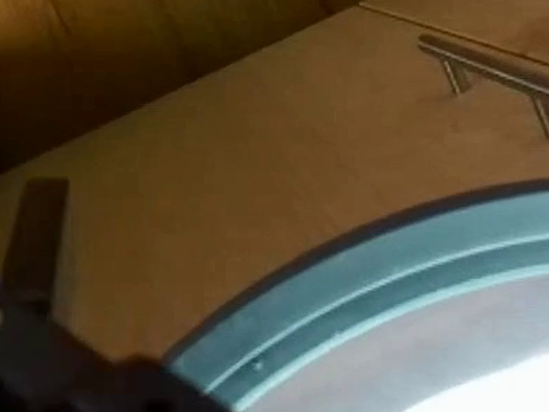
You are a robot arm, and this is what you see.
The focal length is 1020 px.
* **the surface at (287, 235) camera distance:** 531 millimeters
* **the surface at (61, 371) depth:** 102 millimeters
* **the surface at (158, 323)-the surface at (14, 279) closer to camera:** the surface at (14, 279)
